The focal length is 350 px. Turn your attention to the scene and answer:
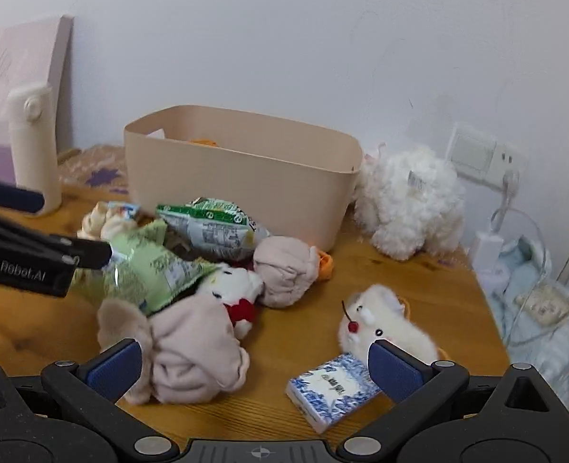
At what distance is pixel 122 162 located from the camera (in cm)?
59.9

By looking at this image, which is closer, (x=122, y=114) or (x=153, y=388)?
(x=153, y=388)

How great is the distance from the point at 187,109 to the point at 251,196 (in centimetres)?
25.2

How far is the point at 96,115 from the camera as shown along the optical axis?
658mm

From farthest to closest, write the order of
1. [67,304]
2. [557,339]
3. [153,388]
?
[557,339] > [67,304] > [153,388]

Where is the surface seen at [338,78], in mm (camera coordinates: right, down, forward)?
(95, -262, 562)

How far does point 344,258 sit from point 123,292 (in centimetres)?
28.1

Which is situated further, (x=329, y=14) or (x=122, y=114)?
(x=122, y=114)

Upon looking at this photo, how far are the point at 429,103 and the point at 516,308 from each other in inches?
14.42

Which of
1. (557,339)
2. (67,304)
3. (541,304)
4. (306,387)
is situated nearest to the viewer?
(306,387)

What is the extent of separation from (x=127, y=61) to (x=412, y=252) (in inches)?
24.29

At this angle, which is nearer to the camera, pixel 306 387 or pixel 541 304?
pixel 306 387

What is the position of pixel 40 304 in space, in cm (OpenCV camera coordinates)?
(-23.9, 6.8, 28.2)

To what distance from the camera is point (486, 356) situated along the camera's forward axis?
325 millimetres

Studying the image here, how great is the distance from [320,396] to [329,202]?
0.21 meters

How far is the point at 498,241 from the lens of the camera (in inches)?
19.19

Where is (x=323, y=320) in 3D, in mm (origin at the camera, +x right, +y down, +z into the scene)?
(39, 87, 339)

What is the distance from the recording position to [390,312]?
0.936 ft

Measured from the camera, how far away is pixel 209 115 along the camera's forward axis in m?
0.54

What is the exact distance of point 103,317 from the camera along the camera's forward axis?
206mm

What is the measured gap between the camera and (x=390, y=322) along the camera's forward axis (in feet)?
0.91

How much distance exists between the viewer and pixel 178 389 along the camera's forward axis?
216 millimetres

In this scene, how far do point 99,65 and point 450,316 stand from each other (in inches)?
29.93
